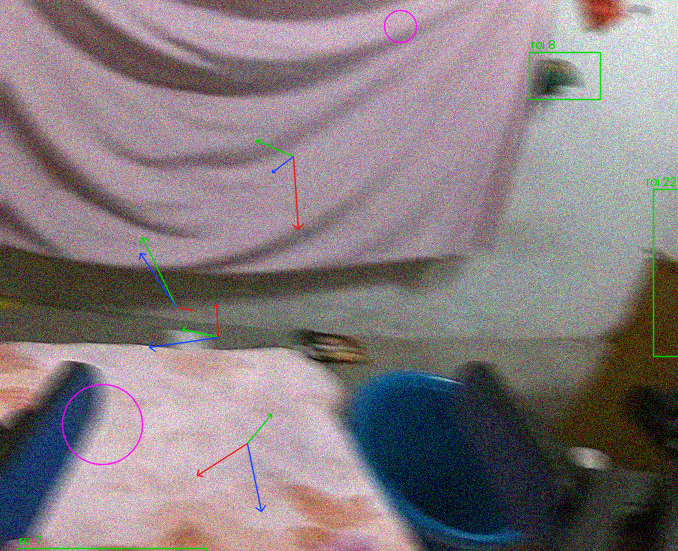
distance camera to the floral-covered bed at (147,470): 25.6 cm.
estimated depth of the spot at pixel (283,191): 107.4 cm.
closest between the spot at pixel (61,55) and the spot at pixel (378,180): The spot at pixel (61,55).
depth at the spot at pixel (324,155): 108.5 cm.
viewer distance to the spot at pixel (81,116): 78.6 cm.
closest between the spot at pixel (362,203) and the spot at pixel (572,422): The spot at pixel (572,422).
